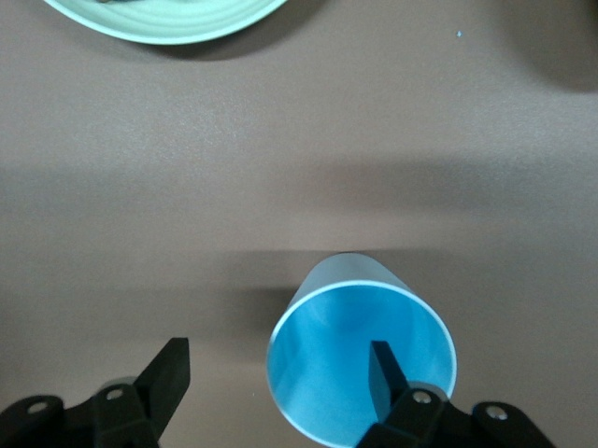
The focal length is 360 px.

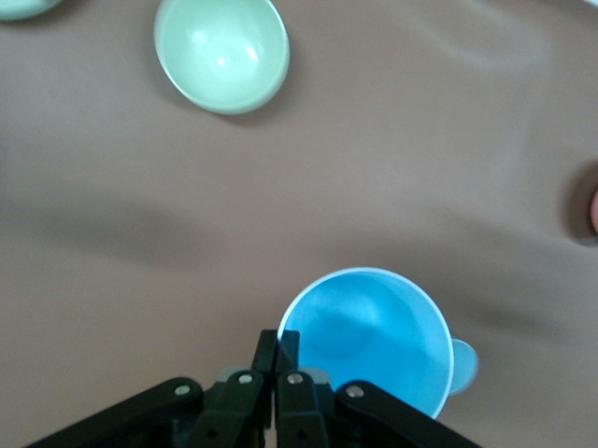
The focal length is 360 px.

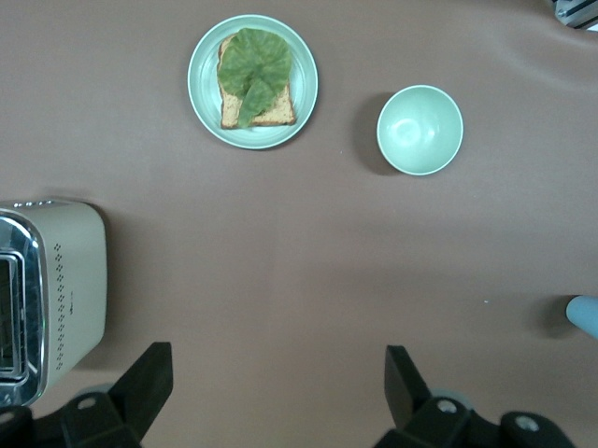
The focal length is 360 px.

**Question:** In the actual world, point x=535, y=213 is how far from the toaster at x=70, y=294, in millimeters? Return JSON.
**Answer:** {"estimate_mm": 752}

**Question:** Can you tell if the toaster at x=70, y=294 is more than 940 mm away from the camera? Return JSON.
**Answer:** {"estimate": false}

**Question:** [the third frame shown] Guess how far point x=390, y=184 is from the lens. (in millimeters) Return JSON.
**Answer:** {"estimate_mm": 615}

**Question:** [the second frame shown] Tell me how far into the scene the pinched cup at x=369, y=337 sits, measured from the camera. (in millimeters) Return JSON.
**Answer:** {"estimate_mm": 217}

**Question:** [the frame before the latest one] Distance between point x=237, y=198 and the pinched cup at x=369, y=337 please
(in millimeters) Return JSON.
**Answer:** {"estimate_mm": 257}

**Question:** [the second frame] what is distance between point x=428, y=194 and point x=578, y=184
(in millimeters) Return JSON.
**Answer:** {"estimate_mm": 203}

